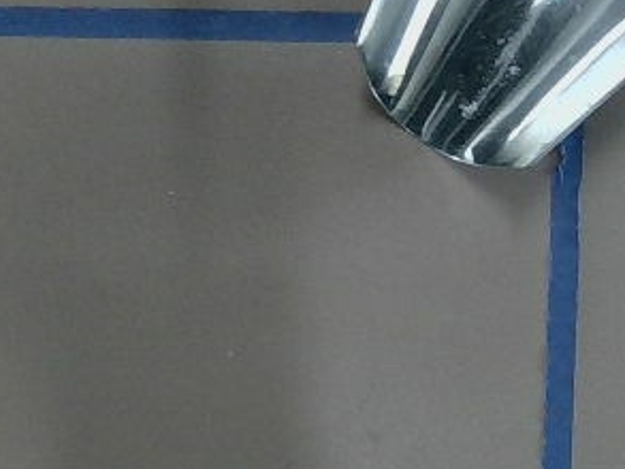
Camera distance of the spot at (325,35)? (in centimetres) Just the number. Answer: 33.0
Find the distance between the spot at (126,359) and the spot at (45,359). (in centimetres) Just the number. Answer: 2.8
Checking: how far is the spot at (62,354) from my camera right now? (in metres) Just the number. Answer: 0.346
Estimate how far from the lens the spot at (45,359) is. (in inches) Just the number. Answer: 13.7
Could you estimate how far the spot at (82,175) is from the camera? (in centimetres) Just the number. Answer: 34.1
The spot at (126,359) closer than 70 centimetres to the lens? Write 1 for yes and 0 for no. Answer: 1
